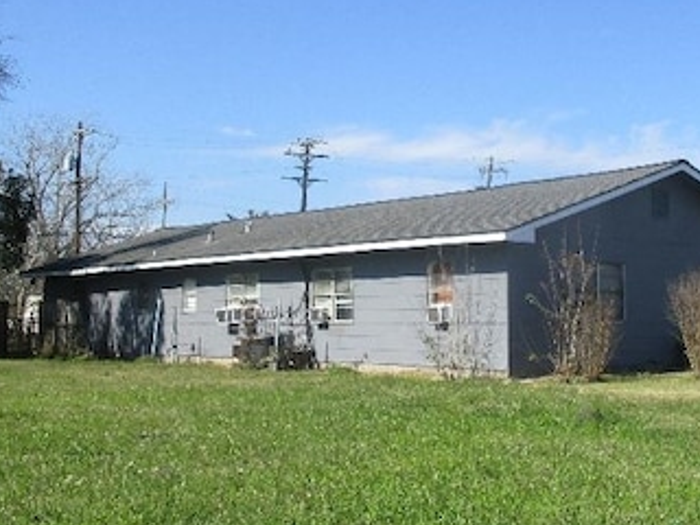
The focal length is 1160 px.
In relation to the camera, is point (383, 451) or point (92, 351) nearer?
point (383, 451)

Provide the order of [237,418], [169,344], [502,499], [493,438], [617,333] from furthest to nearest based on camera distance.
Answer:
1. [169,344]
2. [617,333]
3. [237,418]
4. [493,438]
5. [502,499]

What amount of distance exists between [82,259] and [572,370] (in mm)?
17979

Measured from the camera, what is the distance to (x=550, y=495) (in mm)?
7258

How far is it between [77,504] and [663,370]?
1674cm

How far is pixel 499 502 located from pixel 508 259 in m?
12.9

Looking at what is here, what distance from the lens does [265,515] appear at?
22.2 ft

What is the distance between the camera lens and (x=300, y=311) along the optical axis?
79.5ft

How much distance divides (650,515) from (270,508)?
2217mm

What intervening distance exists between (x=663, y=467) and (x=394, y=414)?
14.1ft

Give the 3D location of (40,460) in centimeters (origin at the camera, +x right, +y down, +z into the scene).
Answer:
(-235, 151, 907)

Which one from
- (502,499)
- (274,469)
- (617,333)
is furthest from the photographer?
(617,333)

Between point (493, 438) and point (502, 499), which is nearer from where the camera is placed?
point (502, 499)

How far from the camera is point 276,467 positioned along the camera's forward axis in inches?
337

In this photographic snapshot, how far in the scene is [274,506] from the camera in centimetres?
703

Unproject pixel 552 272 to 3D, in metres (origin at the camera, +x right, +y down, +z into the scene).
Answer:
(3.56, 0.18, 20.24)

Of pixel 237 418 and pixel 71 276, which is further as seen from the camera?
pixel 71 276

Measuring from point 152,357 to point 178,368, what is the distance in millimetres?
4983

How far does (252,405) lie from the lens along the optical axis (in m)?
13.6

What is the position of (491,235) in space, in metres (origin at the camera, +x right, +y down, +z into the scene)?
(2.36, -0.45, 19.25)

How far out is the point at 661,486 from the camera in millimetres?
7492

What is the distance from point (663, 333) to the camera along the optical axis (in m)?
22.6

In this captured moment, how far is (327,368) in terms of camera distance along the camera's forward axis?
22.8 m
